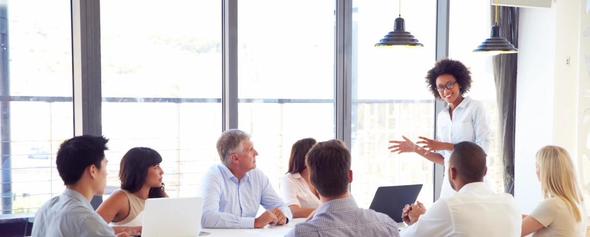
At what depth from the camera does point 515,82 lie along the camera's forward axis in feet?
15.3

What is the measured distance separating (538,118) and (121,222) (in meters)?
3.88

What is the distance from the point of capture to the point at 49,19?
2973 mm

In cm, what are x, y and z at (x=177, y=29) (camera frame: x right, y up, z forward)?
(-86, 65, 342)

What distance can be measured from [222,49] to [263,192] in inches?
49.6

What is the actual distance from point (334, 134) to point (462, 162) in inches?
84.5

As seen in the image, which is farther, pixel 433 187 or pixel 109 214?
pixel 433 187

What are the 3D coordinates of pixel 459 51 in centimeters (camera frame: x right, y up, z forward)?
(164, 67, 466)

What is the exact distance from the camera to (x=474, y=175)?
6.41 ft

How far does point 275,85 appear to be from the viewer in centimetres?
383

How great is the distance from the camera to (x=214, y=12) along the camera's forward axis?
353 cm

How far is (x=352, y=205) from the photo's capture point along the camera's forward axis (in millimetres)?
1590

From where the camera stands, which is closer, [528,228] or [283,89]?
[528,228]

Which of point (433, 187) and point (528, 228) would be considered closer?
point (528, 228)

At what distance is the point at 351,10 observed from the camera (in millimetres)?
4020

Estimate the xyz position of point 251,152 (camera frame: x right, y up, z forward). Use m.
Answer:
(-0.26, -0.20, 2.75)

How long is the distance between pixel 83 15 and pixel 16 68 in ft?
1.72

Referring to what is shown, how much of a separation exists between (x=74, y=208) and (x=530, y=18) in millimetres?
4394

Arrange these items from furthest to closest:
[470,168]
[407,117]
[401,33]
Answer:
[407,117] > [401,33] > [470,168]

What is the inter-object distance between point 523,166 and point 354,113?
187 cm

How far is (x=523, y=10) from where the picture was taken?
4.61m

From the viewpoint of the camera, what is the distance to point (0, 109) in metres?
2.89

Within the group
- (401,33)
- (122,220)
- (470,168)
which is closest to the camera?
(470,168)
